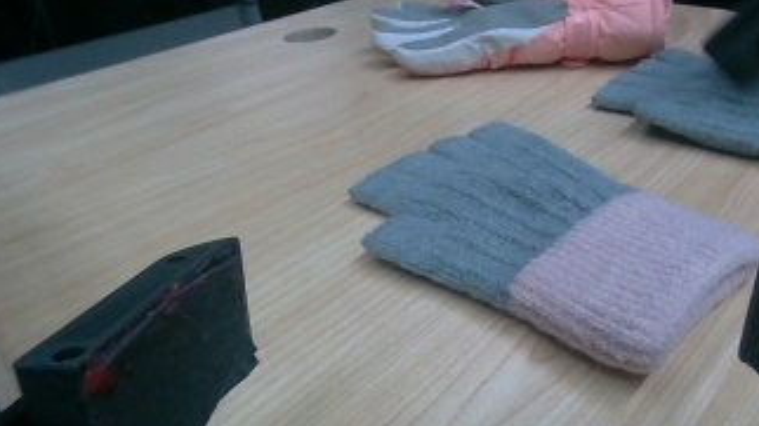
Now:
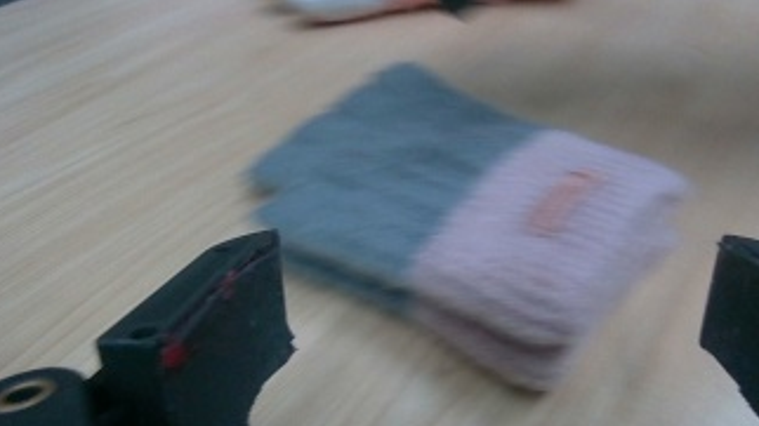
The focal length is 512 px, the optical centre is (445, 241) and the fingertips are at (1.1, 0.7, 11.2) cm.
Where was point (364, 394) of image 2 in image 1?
[460, 372]
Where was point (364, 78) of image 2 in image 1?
[456, 121]
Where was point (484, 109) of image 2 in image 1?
[571, 163]
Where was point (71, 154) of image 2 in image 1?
[199, 163]
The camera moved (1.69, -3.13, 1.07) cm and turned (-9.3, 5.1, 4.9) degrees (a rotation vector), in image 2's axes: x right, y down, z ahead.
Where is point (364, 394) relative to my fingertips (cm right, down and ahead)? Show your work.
Same point in image 1: (460, 372)
Lens distortion: small
With the camera's turn undone = (460, 372) rotated by (9.3, -5.1, -4.9) degrees = (422, 287)
Parallax in y = 287 − 394 = -107 px
Pixels from centre = 287 − 241 = 46 px
Depth = (focal length × move down − pixels from centre × move ahead) ÷ parallax = (512 × (-3.13) − 46 × 1.07) ÷ (-107) = (-1602.56 − 49.22) ÷ (-107) = -1651.78 ÷ (-107) = 15.4 cm
Right of the camera = (x − centre x) × depth ÷ focal length = (364 − 445) × 15.4 ÷ 512 = -2.4 cm
Down from the camera = (y − centre y) × depth ÷ focal length = (394 − 241) × 15.4 ÷ 512 = 4.6 cm
From the fingertips = (right, down, depth) − fingertips = (-2.4, 4.6, 15.4) − (1.1, 0.7, 11.2) = (-3.5, 3.9, 4.2) cm
Is that point where the fingertips would close? no
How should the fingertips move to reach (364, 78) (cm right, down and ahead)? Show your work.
Same point in image 1: (456, 121)
Lens distortion: small
With the camera's turn undone = (456, 121) rotated by (9.3, -5.1, -4.9) degrees = (395, 30)
Parallax in y = 30 − 78 = -48 px
Pixels from centre = 30 − 241 = -211 px
Depth = (focal length × move down − pixels from centre × move ahead) ÷ parallax = (512 × (-3.13) − (-211) × 1.07) ÷ (-48) = (-1602.56 − (-225.77)) ÷ (-48) = -1376.79 ÷ (-48) = 28.7 cm
Right of the camera = (x − centre x) × depth ÷ focal length = (364 − 445) × 28.7 ÷ 512 = -4.5 cm
Down from the camera = (y − centre y) × depth ÷ focal length = (78 − 241) × 28.7 ÷ 512 = -9.1 cm
From the fingertips = (right, down, depth) − fingertips = (-4.5, -9.1, 28.7) − (1.1, 0.7, 11.2) = (-5.6, -9.8, 17.5) cm
Is that point where the fingertips would close? no
